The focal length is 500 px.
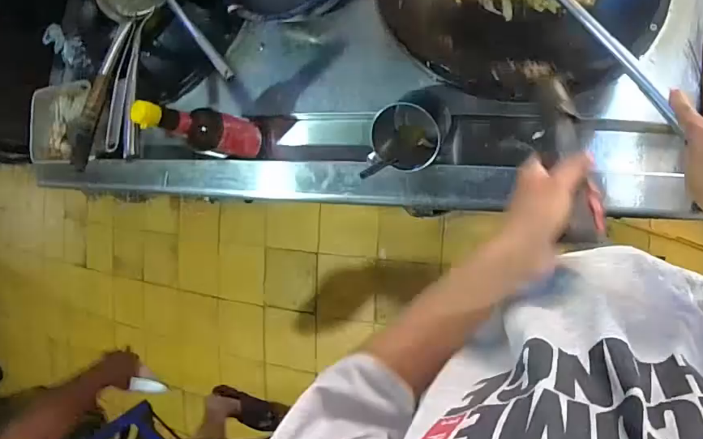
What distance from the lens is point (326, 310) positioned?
1483 millimetres

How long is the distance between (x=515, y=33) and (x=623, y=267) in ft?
1.182

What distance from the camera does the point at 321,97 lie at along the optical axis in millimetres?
809

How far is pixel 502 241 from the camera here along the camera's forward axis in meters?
0.395

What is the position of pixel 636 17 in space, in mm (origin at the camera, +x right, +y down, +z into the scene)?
(364, -273, 543)

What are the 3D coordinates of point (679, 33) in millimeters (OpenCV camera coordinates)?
(485, -289, 599)

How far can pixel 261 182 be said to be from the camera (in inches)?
32.69

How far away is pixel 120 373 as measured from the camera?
3.088 ft

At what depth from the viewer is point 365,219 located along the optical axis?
1.463 metres

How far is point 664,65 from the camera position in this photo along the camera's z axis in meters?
0.609

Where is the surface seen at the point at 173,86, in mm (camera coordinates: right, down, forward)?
(-349, -242, 884)

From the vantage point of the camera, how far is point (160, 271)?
5.830ft

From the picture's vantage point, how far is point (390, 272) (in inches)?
56.28
